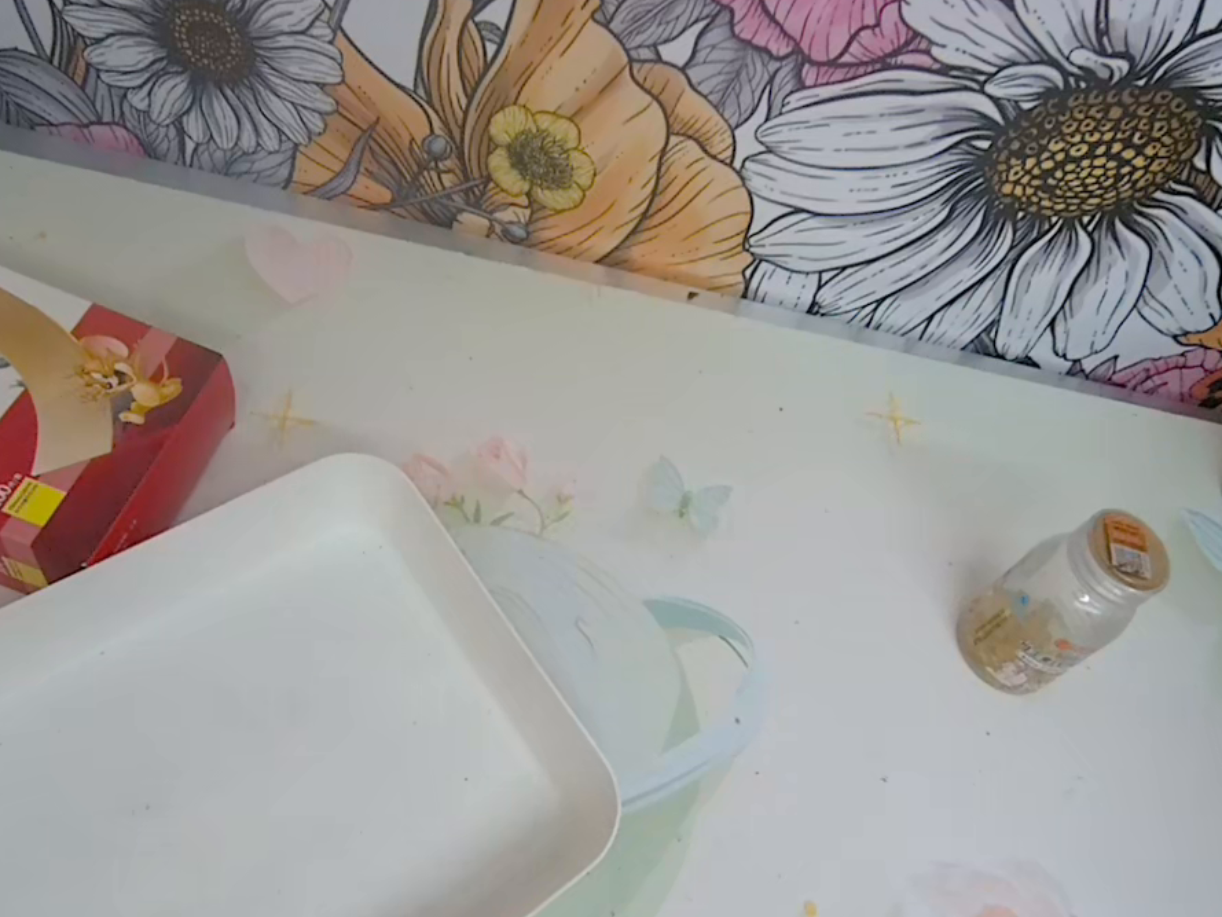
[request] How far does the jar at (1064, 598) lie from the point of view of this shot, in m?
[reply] 0.411 meters
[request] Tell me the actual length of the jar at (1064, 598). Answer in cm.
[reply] 10.2 centimeters
